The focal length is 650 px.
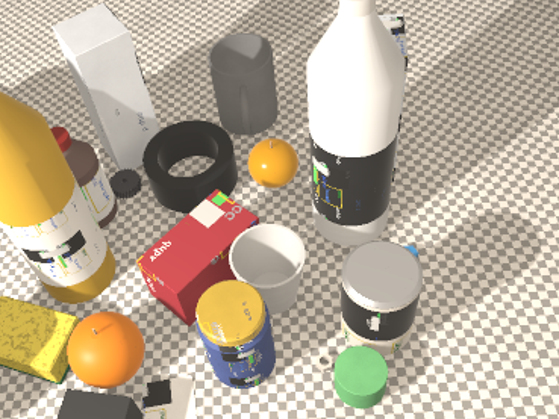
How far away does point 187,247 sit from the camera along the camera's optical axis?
68.5cm

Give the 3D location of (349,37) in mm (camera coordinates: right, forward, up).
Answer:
(57, 554, 145)

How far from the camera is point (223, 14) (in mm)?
1039

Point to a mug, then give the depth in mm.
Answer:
[244, 86], 802 mm

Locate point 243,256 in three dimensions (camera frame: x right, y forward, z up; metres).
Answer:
(-0.040, 0.700, -0.050)

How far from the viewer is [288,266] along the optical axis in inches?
28.49

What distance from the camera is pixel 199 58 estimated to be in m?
0.98

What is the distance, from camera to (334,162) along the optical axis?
65.1 cm

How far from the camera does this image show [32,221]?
23.98 inches

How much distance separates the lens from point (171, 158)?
0.84 meters

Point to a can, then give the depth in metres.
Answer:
[379, 295], 0.596 metres

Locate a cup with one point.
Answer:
(270,263)

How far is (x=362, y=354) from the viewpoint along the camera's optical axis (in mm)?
641

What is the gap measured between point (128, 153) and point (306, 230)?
253 mm
